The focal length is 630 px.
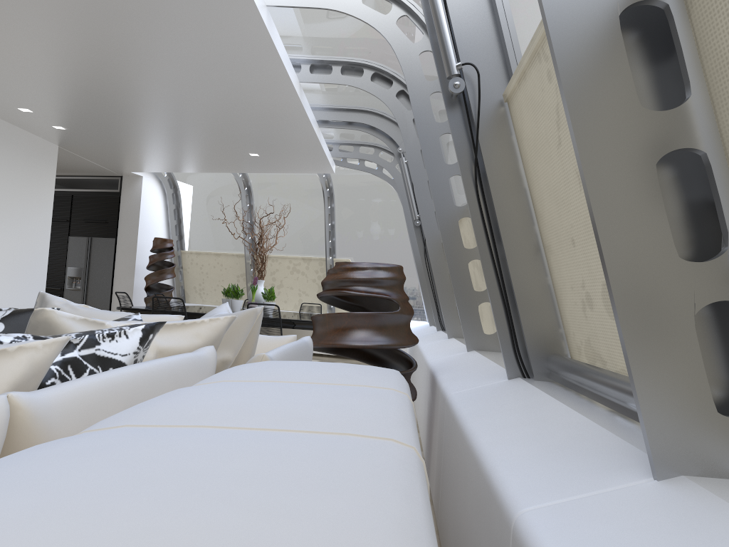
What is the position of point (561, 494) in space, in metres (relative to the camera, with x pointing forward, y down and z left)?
(1.23, 0.43, -0.38)

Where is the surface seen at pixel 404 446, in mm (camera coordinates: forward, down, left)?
(771, 212, -49)

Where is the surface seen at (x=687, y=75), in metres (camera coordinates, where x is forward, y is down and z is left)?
(1.21, -0.38, -0.62)

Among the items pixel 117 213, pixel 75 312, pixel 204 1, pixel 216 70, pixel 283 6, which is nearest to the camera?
pixel 75 312

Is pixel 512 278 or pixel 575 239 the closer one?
pixel 575 239

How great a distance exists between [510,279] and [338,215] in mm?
8371

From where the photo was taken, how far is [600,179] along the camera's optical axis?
120cm

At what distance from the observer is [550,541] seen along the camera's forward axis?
3.39 ft

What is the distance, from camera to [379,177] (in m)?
10.1

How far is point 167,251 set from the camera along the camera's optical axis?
10466 millimetres

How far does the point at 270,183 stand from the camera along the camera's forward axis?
438 inches

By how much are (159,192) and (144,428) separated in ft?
37.1

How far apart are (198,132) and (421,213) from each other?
3.28m

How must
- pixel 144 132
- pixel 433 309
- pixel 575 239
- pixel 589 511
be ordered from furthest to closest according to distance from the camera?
pixel 144 132 > pixel 433 309 > pixel 575 239 > pixel 589 511

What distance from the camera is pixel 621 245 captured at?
120 centimetres

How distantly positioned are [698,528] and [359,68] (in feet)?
18.4

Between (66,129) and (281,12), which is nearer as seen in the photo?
(281,12)

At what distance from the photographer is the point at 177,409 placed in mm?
882

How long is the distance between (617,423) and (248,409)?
119 centimetres

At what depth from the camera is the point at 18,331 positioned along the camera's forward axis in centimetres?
226

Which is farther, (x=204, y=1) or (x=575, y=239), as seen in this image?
(x=204, y=1)

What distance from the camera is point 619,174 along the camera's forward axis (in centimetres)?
120

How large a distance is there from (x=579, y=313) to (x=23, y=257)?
796 centimetres
